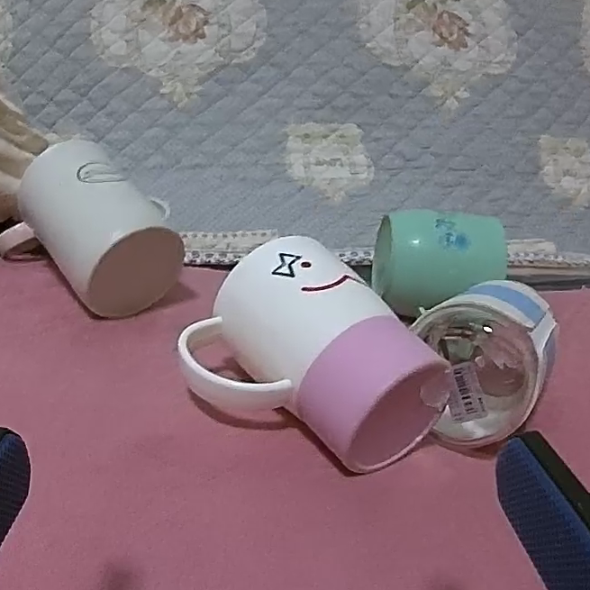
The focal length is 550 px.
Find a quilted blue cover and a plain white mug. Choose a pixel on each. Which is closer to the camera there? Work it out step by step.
Quilted blue cover: at (352, 95), depth ~ 56.6 cm
Plain white mug: at (100, 234), depth ~ 32.4 cm
Compare the depths: 32.4 < 56.6
Closer to the camera: plain white mug
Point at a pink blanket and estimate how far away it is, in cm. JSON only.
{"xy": [172, 572], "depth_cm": 17.2}
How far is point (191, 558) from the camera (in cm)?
17.9
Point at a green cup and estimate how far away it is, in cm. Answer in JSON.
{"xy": [438, 248], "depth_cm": 38.5}
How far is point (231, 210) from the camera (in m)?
0.538
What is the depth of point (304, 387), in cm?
23.7
